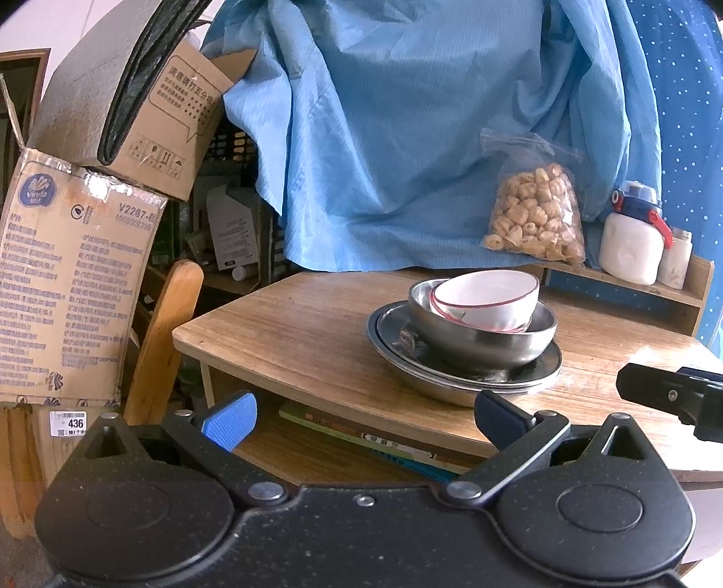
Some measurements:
farther one between pixel 475,142 and pixel 371,390 - pixel 475,142
pixel 235,360 z-depth - 26.4 centimeters
closer one (pixel 281,57, pixel 528,399) - pixel 528,399
dist pixel 279,387 to pixel 235,360 - 5.0 centimeters
